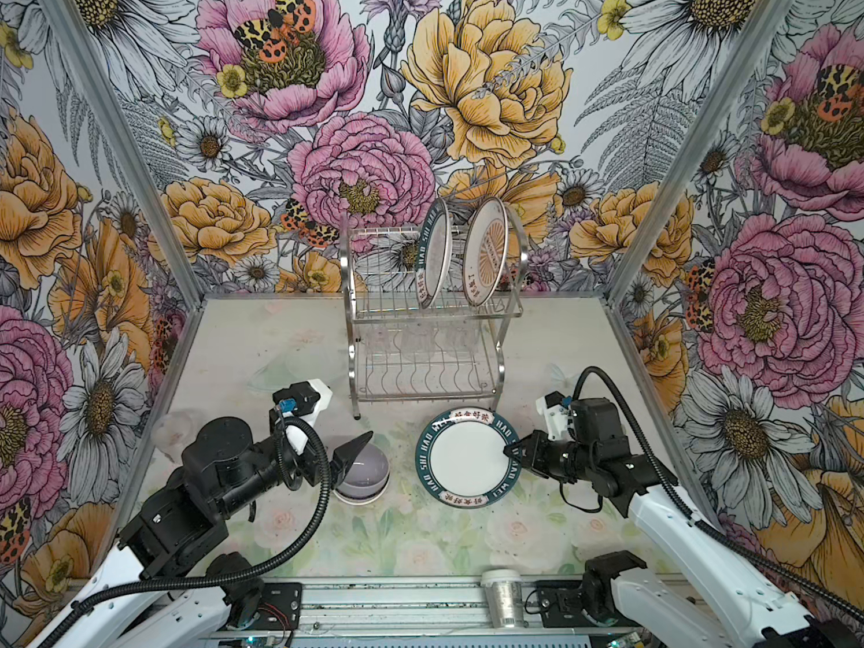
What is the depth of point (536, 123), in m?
0.93
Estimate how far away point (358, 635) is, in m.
0.73
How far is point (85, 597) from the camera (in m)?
0.44
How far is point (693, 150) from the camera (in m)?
0.94
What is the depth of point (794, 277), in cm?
73.0
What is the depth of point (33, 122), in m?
0.71
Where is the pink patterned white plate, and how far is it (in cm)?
(483, 266), 85.8 cm
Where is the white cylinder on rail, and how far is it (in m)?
(504, 598), 0.722 m
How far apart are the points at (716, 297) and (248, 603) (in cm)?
103.3
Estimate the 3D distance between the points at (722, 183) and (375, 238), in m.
0.76
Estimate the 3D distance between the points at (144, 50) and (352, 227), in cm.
53.9
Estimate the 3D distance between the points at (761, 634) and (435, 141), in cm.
92.4
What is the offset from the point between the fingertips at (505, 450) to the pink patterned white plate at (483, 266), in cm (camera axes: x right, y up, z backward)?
-3.5, 34.9, -3.3
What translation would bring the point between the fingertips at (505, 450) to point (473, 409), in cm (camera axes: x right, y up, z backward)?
-5.0, 6.7, -5.7
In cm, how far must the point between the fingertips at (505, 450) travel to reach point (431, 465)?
14.4
